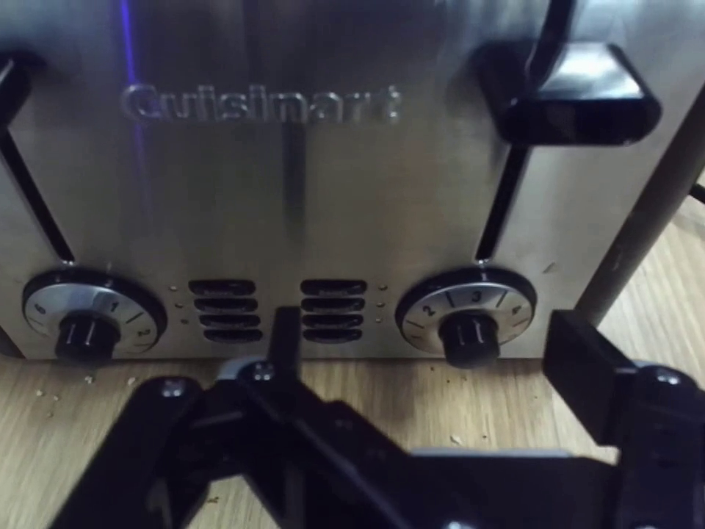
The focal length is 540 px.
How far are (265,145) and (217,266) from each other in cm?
5.3

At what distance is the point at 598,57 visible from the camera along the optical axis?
12.0 cm

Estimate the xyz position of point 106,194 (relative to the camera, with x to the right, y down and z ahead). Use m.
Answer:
(-0.071, -0.020, 0.151)

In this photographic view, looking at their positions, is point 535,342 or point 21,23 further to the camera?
point 535,342

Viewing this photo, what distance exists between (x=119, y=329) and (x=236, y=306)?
0.139 feet

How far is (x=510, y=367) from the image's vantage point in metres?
0.239

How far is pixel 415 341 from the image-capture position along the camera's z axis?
0.206m

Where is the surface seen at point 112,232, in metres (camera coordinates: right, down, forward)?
(-0.074, -0.010, 0.163)

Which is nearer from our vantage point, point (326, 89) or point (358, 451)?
point (358, 451)

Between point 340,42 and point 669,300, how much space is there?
0.727ft

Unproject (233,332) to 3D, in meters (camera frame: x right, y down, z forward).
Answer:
(-0.046, 0.027, 0.208)

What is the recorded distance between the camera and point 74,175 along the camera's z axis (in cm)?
14.6

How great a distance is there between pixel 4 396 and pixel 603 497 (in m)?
0.227

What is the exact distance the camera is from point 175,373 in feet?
0.754

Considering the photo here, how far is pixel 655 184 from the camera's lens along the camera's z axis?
6.35 inches

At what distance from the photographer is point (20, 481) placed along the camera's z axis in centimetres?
19.7

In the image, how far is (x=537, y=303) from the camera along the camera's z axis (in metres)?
0.202

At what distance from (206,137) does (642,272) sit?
0.232 meters

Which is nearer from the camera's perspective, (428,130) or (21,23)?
(21,23)

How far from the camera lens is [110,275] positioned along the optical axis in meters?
0.179

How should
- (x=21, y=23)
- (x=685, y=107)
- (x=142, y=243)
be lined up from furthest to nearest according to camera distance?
(x=142, y=243)
(x=685, y=107)
(x=21, y=23)

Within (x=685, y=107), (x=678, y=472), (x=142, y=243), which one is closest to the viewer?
(x=678, y=472)

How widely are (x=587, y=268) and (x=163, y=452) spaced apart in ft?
0.503
